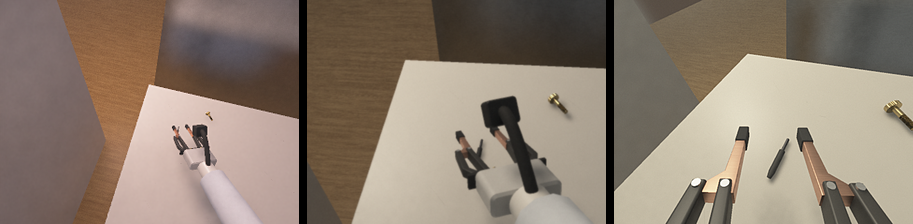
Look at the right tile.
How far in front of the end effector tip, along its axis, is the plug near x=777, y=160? 15mm.
